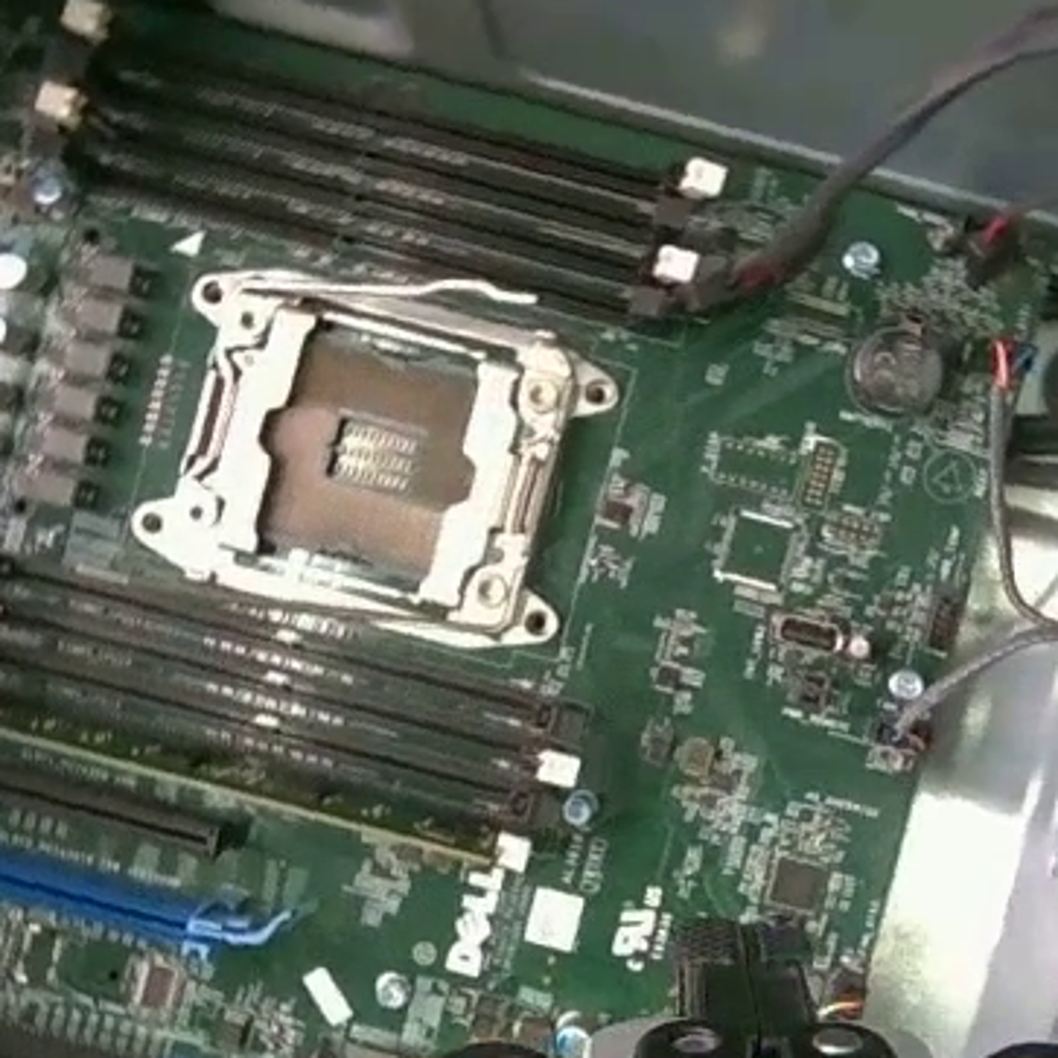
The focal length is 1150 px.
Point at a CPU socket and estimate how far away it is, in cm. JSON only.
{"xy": [380, 426], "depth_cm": 26.9}
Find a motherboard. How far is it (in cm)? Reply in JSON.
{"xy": [322, 616], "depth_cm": 27.0}
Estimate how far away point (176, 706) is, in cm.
26.8
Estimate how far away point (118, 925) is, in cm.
26.3
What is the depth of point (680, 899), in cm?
27.2
